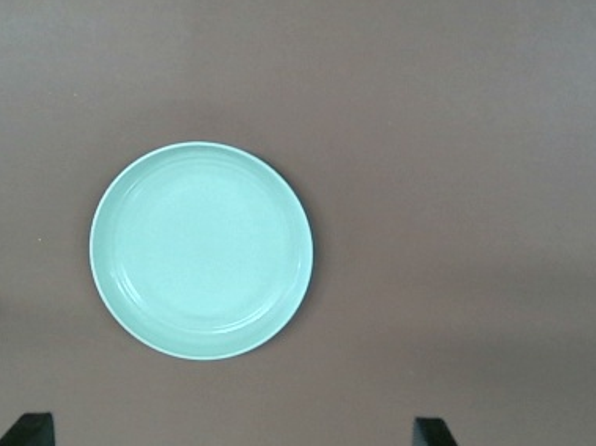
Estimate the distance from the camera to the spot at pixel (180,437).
approx. 596 millimetres
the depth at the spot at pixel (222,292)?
approx. 563 millimetres
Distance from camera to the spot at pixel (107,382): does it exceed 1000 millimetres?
no
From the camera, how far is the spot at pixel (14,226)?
approx. 561 millimetres
